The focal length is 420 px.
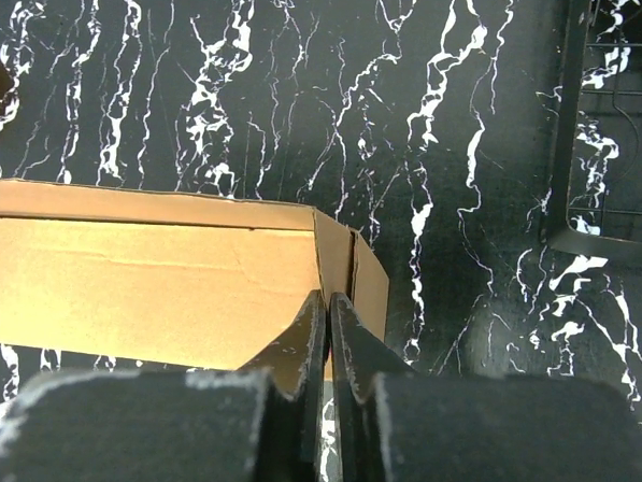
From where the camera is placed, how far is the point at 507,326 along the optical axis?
312mm

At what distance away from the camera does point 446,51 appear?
356 mm

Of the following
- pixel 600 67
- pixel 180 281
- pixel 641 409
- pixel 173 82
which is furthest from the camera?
pixel 173 82

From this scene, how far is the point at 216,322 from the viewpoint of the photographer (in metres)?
0.18

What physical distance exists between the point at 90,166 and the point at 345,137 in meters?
0.27

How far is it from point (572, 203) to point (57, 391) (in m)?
0.35

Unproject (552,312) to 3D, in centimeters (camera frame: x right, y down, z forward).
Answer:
(17.1, 5.3, 30.5)

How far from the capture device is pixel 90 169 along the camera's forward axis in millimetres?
443

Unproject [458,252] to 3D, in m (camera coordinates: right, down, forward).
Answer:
(0.109, 0.009, 0.330)

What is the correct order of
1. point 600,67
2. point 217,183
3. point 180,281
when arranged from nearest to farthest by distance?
point 180,281, point 600,67, point 217,183

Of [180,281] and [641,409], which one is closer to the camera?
[180,281]

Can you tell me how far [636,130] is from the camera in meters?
0.31

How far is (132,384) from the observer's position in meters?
0.03

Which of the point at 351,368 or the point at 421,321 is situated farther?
the point at 421,321

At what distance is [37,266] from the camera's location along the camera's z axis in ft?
0.66

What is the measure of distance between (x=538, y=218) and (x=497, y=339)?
0.10 metres

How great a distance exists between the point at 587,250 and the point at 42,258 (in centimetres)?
31.0

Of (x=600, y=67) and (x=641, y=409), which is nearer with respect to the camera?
(x=641, y=409)

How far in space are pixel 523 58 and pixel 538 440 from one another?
378 millimetres

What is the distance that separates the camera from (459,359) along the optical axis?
0.32 meters

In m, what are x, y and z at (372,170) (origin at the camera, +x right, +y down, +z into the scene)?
(0.044, -0.060, 0.359)

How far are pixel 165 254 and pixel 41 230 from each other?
0.07m

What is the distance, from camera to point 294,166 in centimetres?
38.0
